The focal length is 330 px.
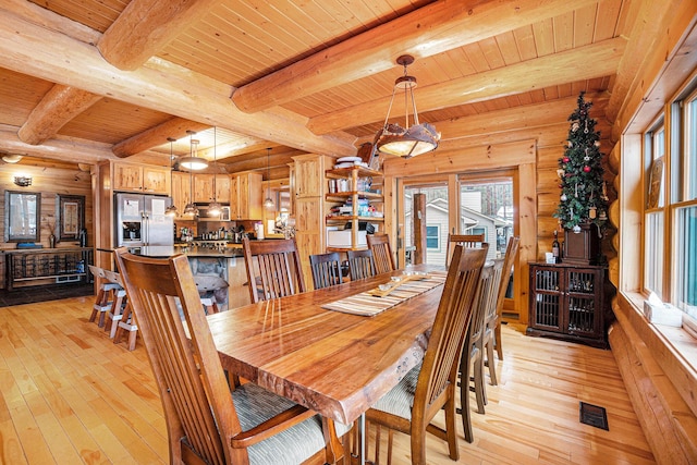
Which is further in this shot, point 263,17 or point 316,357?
point 263,17

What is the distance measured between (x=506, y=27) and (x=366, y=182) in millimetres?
3050

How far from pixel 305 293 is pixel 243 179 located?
204 inches

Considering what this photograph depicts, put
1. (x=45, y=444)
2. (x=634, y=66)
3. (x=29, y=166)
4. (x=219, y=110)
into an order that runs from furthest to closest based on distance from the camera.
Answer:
1. (x=29, y=166)
2. (x=219, y=110)
3. (x=634, y=66)
4. (x=45, y=444)

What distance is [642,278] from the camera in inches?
106

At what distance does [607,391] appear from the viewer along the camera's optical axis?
2396mm

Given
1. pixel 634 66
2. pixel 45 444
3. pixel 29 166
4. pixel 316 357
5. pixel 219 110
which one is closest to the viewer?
pixel 316 357

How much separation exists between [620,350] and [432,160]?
300cm

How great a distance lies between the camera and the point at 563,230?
3.61 meters

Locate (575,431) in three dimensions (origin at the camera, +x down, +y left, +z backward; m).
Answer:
(1.16, -1.33, -1.92)

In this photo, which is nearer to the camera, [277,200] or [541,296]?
[541,296]

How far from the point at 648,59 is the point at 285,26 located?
2334 millimetres

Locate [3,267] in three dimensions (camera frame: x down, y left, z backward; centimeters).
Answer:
(70, 694, -662)

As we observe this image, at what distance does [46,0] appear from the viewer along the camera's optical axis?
6.63 feet

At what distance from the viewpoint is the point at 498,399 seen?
230 centimetres

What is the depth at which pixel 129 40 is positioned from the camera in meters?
2.13

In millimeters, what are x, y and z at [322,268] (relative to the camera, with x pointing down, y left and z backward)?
(275, 196, -2516)

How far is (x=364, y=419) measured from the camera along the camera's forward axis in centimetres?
129

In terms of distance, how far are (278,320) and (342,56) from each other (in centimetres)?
200

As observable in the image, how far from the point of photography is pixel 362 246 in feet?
15.5

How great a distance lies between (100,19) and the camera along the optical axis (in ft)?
7.18

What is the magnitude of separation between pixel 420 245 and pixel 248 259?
11.7 feet

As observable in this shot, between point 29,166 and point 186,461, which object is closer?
point 186,461
